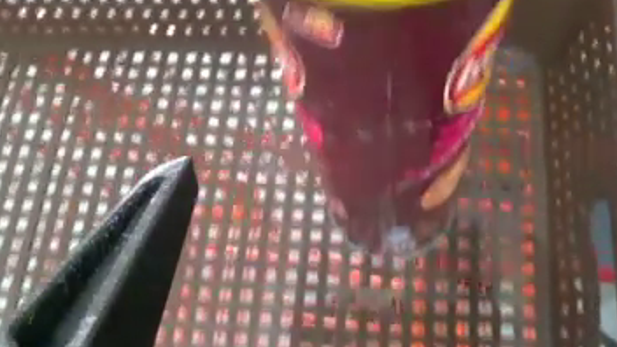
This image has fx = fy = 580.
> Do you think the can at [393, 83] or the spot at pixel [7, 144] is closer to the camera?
the can at [393, 83]
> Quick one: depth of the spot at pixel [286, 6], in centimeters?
about 12.3 cm
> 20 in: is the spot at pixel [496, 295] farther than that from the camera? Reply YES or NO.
NO
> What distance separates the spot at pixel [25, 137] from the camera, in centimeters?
about 35.3 cm
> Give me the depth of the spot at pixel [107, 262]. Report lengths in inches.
about 3.9 in
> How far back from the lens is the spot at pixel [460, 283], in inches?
about 11.2 in
